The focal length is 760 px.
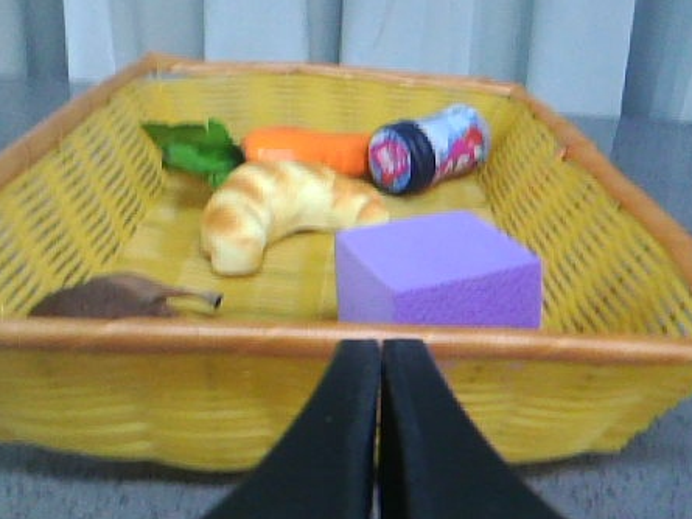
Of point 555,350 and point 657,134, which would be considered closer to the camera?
point 555,350

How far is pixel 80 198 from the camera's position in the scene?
0.378 metres

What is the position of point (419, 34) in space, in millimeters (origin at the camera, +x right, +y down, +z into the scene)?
(69, -212, 707)

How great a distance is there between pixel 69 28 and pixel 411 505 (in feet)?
2.456

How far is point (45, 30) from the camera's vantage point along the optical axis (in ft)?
2.459

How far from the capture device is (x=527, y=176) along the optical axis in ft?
1.535

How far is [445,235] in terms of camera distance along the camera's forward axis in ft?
0.973

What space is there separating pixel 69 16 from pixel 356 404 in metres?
0.727

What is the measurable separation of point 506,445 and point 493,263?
0.061 meters

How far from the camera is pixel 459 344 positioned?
8.44 inches

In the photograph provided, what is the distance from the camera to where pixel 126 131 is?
0.460 m

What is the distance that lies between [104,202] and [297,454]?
34.6 cm

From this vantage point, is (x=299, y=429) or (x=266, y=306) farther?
(x=266, y=306)

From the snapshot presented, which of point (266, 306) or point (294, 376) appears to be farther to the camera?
point (266, 306)

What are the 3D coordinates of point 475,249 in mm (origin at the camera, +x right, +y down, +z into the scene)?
(48, -4, 283)

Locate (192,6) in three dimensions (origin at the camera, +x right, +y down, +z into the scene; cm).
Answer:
(-14.5, -23.8, 71.7)

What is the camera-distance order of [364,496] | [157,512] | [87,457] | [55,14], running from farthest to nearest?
[55,14] > [87,457] > [157,512] > [364,496]

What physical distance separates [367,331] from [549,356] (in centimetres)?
5.3

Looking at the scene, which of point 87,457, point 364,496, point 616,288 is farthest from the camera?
point 616,288

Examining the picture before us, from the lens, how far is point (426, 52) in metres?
0.715

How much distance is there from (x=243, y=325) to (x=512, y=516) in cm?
14.8

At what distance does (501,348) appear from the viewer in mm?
216

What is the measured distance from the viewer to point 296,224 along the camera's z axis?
0.433 meters
